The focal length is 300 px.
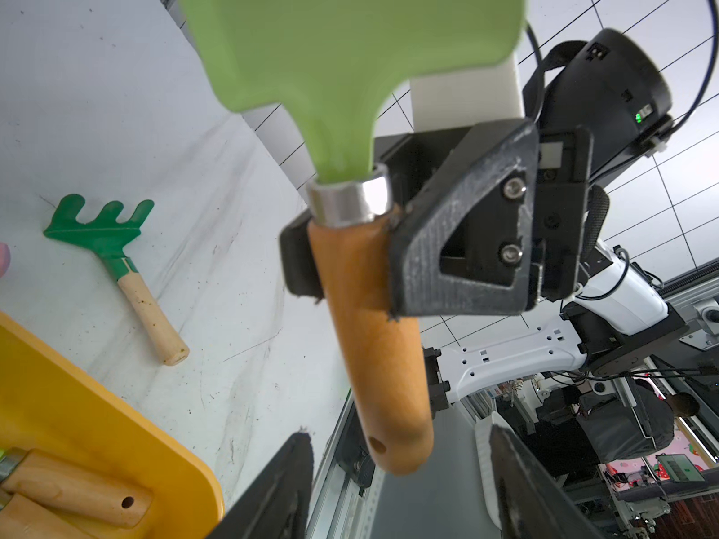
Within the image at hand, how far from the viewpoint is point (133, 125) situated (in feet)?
1.320

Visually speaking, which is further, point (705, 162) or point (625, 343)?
point (705, 162)

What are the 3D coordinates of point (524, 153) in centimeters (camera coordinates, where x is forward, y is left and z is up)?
(8.7, -5.0, 3.3)

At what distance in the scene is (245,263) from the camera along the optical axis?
44.8 centimetres

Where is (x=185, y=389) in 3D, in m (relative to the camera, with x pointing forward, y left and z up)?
(0.313, 0.168, -0.109)

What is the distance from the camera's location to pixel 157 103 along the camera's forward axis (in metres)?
0.452

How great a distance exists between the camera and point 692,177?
52.1 centimetres

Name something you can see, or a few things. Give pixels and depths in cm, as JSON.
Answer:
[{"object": "small dark green rake", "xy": [108, 239], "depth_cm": 30.6}]

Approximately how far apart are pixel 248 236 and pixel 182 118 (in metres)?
0.192

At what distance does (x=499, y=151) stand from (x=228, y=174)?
1.646 feet

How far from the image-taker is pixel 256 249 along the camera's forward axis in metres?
0.481

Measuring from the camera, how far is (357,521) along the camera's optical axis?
15.68 inches

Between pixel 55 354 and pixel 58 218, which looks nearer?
pixel 55 354

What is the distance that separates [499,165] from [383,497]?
0.511 metres

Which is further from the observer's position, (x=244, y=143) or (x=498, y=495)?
(x=244, y=143)

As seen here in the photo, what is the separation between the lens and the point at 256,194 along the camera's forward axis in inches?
21.36

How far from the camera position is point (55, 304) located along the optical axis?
266mm

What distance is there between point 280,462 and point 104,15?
616 mm
